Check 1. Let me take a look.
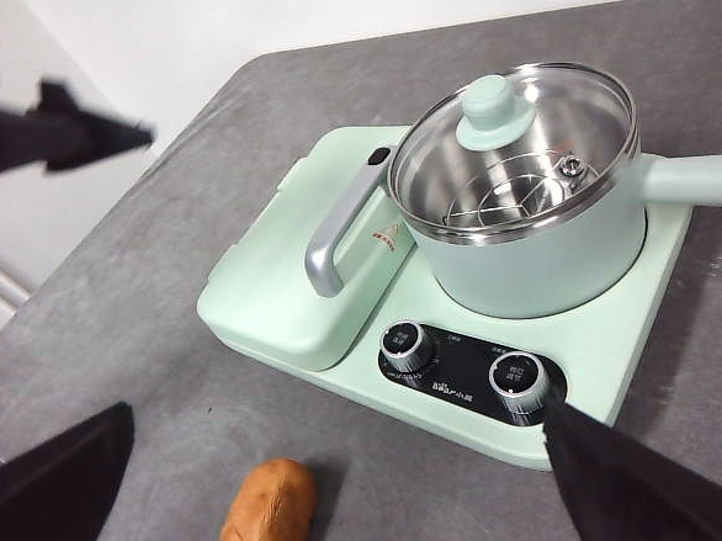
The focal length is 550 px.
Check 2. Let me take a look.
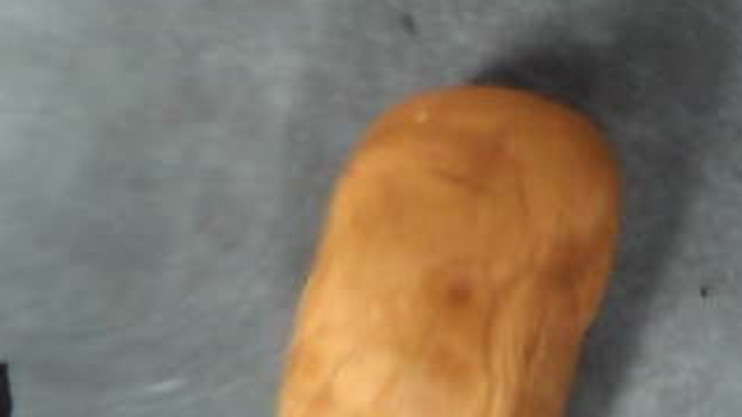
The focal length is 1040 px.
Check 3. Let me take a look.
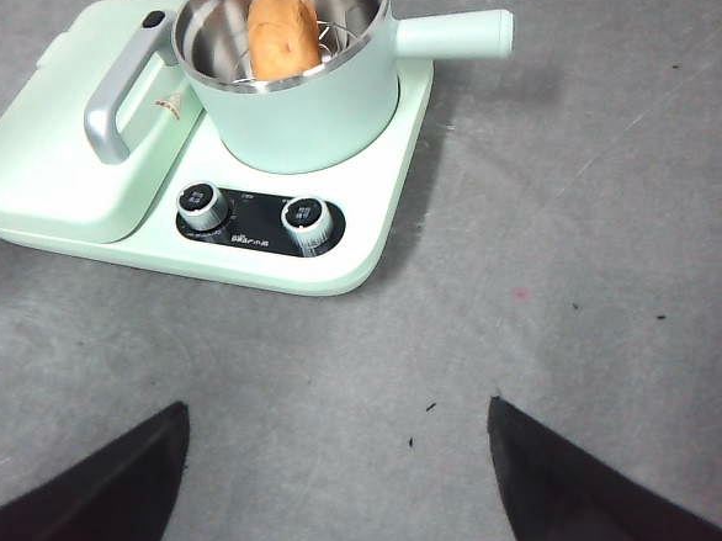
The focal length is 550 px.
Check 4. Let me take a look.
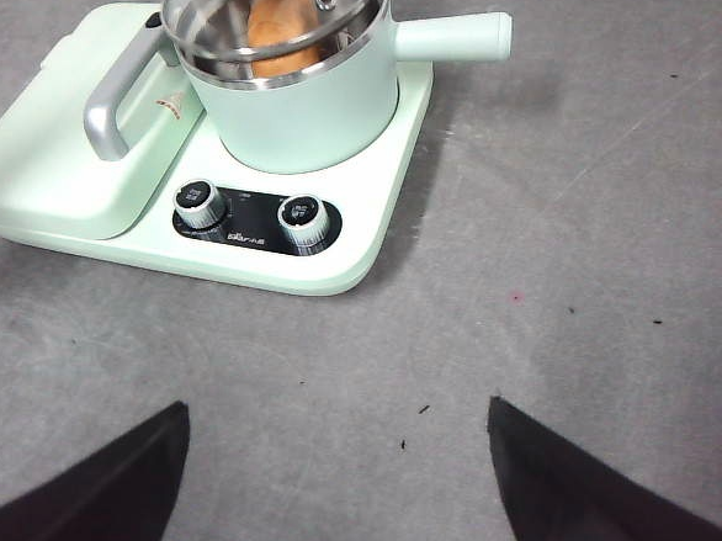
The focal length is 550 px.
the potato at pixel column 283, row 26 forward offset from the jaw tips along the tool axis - 32 cm.
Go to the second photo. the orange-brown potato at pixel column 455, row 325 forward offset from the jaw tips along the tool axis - 4 cm.
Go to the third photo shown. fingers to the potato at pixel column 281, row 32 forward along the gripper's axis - 32 cm.
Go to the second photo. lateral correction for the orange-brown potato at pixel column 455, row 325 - Right: 1 cm.
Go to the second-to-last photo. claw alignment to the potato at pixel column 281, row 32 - Left: 4 cm, then up: 10 cm.
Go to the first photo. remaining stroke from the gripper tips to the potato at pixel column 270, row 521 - 19 cm.
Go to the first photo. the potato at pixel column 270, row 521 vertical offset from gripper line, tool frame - Down: 22 cm.
